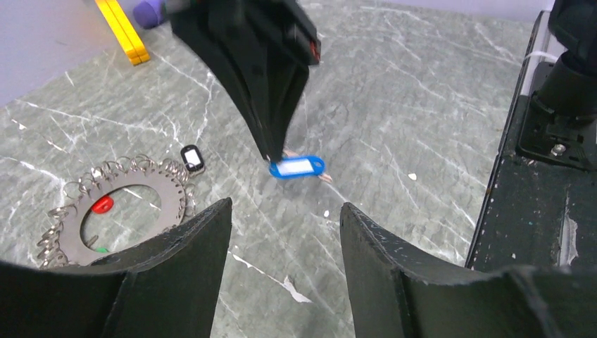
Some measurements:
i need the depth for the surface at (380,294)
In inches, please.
3.0 inches
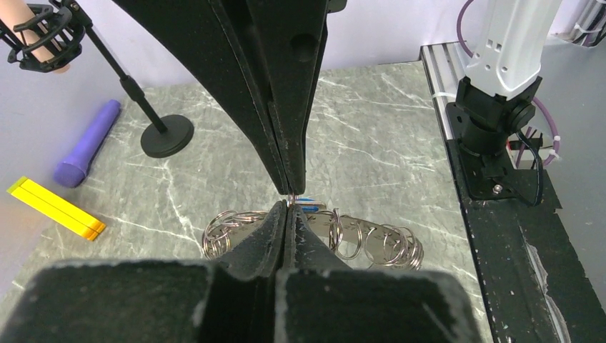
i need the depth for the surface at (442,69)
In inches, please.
24.3 inches
